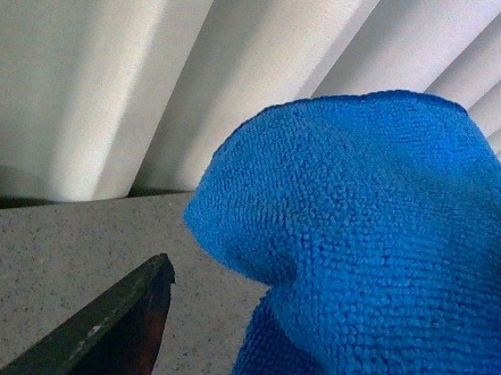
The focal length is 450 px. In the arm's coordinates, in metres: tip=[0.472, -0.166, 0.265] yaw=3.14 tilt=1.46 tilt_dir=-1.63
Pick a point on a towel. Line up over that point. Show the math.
Towel: at (381, 276)
Spot straight below the gripper: (351, 275)
Offset right in the image ≈ 0.003 m
Offset up in the image ≈ -0.005 m
Image right, in the arm's axes = (cos(yaw), sin(yaw)) = (cos(3.14), sin(3.14)) = (-1.000, 0.002)
Image up, in the arm's axes = (-sin(yaw), cos(yaw)) = (-0.002, -1.000)
Move = offset right * image right + offset up * image up = 0.003 * (-1.000, 0.002) + (-0.005) * (-0.002, -1.000) = (-0.003, 0.005) m
Goal = tip + move = (0.472, -0.166) + (-0.003, 0.005) = (0.469, -0.161) m
Distance to move = sqrt((-0.003)^2 + 0.005^2) = 0.006 m
Lined up before moving (within 0.02 m)? 0.006 < 0.02, so yes
